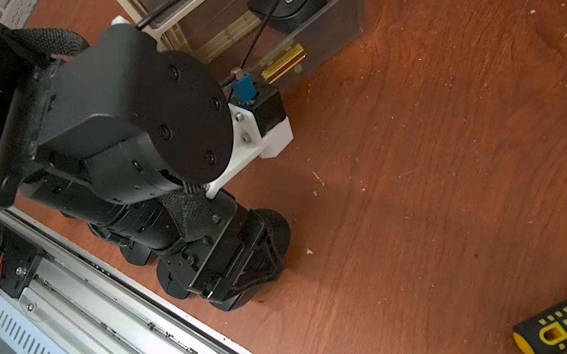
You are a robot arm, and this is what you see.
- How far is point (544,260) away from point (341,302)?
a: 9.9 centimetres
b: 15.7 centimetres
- b
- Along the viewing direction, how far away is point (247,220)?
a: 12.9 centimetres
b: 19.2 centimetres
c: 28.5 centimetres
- c
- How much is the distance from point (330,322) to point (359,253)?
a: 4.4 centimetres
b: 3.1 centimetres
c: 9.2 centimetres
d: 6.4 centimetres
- d
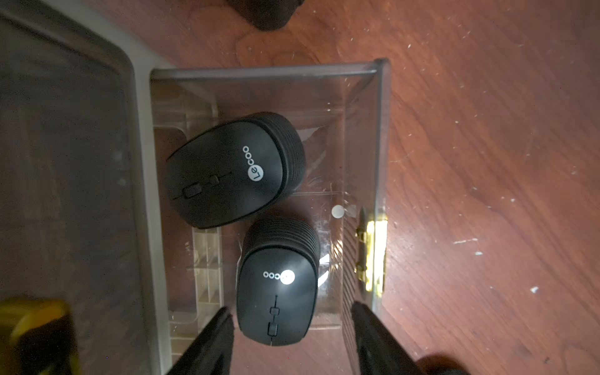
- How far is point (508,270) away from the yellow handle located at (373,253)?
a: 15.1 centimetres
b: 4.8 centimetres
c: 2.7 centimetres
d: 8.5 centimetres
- a
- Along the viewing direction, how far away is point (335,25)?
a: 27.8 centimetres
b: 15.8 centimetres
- b
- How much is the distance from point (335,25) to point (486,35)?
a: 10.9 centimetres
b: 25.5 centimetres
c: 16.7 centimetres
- a
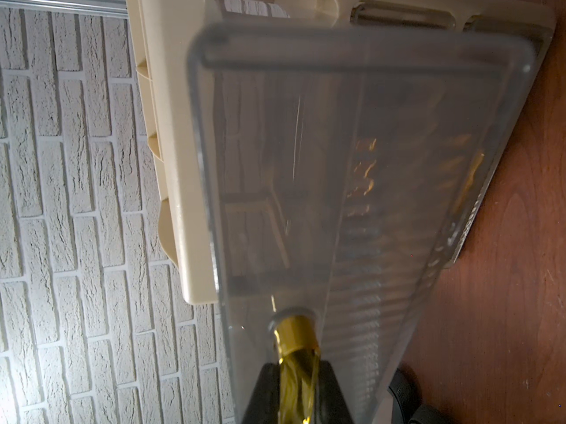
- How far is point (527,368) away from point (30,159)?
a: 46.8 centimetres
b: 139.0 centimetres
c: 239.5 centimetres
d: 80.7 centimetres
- d
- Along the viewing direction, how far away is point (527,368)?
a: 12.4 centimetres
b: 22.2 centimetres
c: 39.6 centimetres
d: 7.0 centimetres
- b
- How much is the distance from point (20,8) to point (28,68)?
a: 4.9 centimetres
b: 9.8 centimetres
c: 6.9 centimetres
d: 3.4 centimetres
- b
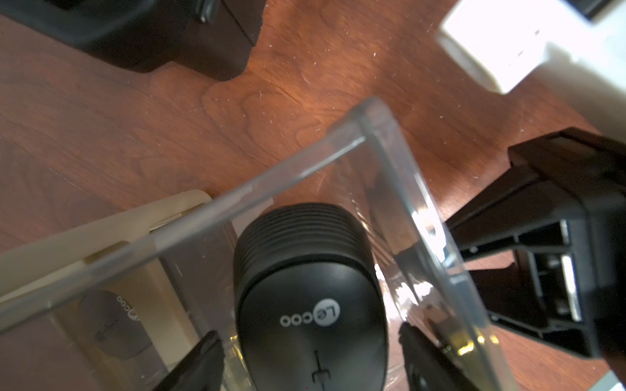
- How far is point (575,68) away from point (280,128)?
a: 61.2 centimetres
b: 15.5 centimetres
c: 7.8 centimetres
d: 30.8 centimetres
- b
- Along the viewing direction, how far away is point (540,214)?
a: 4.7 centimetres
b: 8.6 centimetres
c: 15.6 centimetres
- b
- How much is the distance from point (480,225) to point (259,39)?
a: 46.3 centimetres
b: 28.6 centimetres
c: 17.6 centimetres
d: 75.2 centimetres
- c
